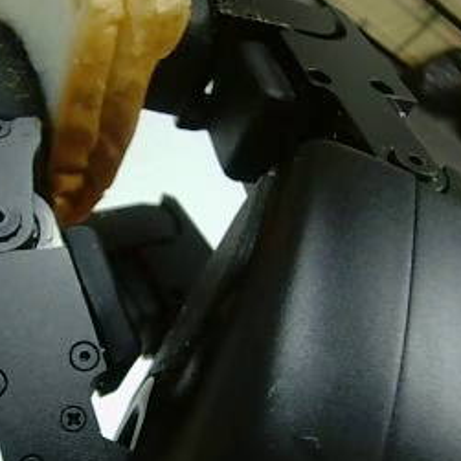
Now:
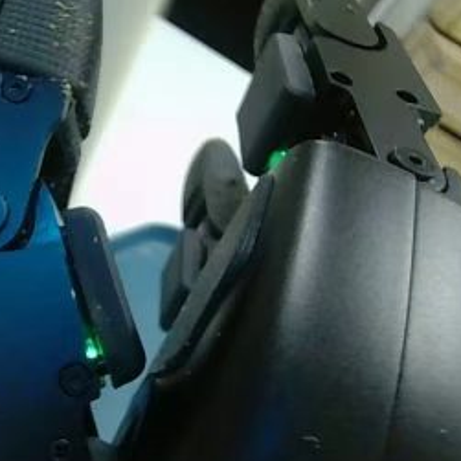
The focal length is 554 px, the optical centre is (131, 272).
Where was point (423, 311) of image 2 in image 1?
on the gripper
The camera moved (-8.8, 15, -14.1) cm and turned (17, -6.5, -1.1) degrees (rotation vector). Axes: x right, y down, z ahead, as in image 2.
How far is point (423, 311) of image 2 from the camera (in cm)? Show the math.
Same point in image 1: it moves with the camera, so can't triangulate
Depth ≈ 6.4 cm
